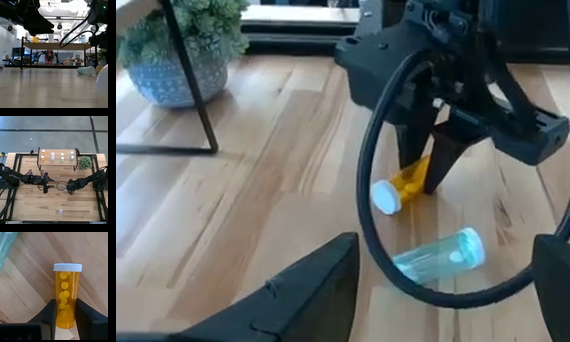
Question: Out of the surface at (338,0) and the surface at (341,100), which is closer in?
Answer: surface at (341,100)

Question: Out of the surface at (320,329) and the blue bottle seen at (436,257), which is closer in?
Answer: surface at (320,329)

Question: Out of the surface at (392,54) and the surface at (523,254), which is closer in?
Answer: surface at (392,54)

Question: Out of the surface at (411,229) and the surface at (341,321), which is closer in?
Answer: surface at (341,321)

